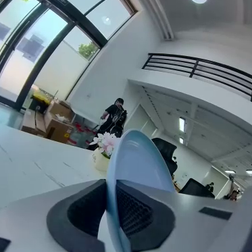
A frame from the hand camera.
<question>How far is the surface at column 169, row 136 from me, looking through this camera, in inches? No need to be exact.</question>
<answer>Maybe 218 inches.</answer>
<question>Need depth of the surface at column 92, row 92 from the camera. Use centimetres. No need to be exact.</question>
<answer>About 245 centimetres.</answer>
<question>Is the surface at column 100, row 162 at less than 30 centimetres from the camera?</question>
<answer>No</answer>
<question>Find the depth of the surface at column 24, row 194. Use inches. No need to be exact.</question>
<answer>It's roughly 5 inches from the lens.</answer>
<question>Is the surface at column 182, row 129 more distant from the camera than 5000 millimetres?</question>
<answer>No</answer>
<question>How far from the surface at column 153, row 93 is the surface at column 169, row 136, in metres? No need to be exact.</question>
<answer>The distance is about 2.90 metres.</answer>
